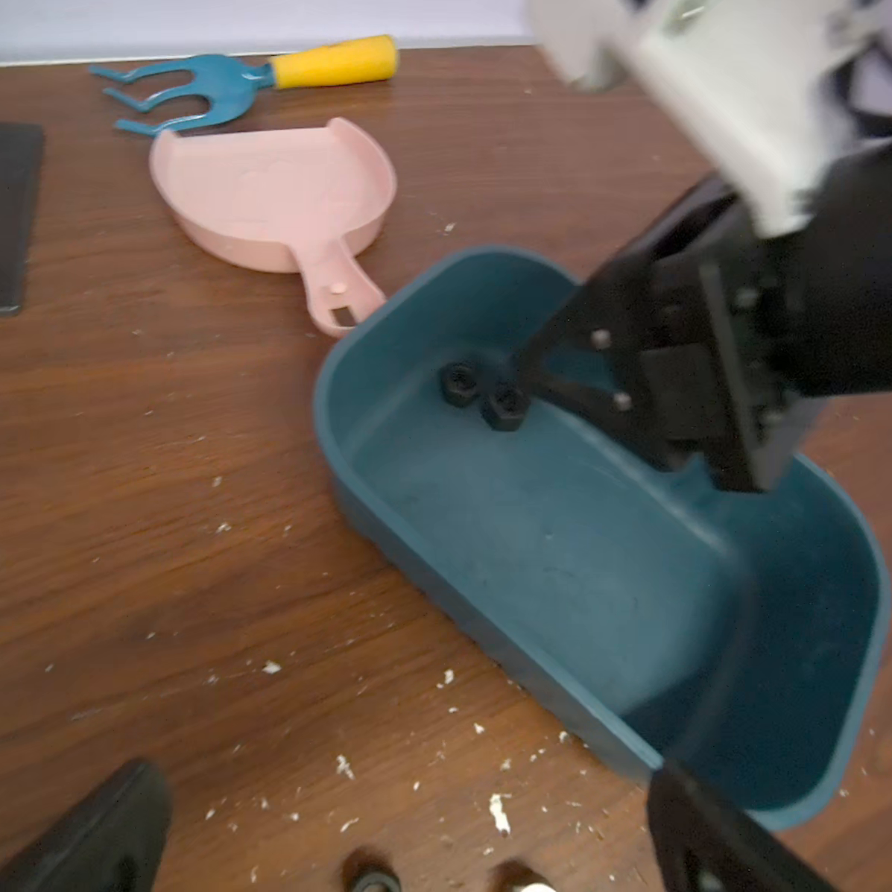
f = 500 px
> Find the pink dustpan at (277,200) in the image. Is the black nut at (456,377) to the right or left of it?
right
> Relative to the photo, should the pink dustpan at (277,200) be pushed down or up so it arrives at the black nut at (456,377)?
down
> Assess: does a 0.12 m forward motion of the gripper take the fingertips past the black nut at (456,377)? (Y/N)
N.
